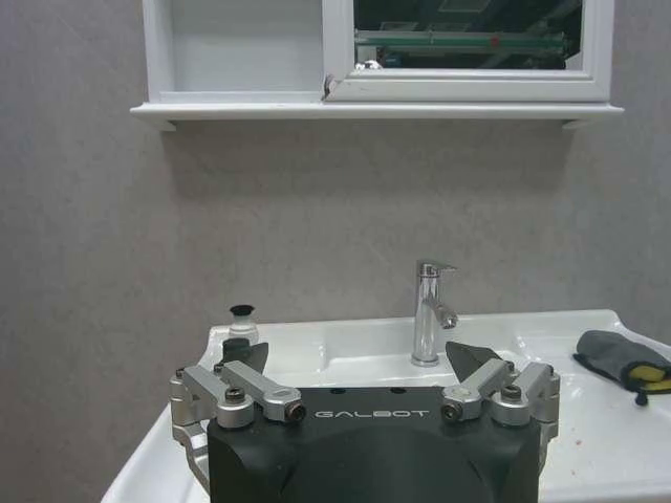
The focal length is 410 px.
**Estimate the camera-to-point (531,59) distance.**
70.0 cm

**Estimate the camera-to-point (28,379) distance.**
72.9 cm

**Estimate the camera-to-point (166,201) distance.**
71.8 cm

